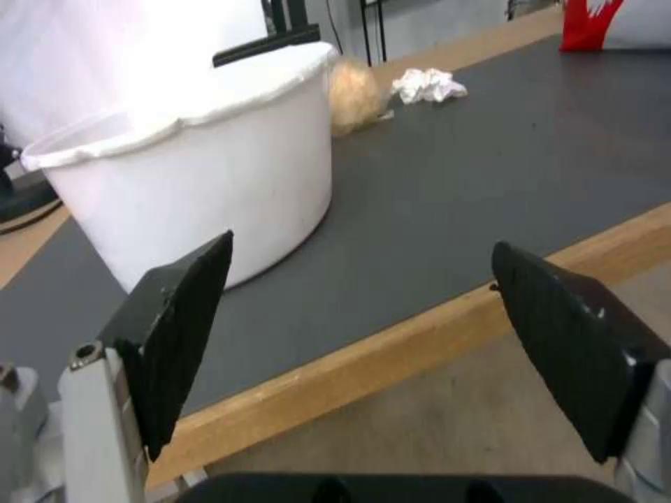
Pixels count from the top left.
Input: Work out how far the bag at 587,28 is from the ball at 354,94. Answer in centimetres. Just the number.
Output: 31.6
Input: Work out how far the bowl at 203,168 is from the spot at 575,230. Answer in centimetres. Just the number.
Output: 21.7
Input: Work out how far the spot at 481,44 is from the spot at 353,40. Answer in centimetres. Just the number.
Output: 269.6
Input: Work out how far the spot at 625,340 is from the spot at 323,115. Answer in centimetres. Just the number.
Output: 20.2
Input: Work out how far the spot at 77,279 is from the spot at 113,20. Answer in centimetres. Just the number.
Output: 55.6
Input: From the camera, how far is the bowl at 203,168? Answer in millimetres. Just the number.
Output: 188
